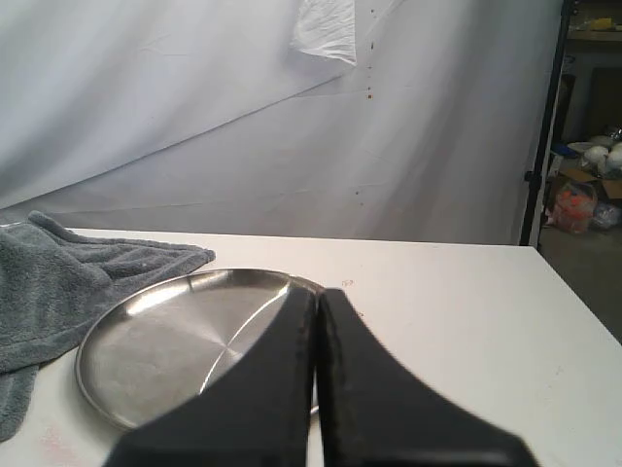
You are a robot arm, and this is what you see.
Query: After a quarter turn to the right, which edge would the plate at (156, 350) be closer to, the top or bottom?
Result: Top.
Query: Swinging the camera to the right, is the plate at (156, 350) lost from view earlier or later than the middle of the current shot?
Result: Earlier.
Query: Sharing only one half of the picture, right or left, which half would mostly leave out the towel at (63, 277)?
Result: Right.
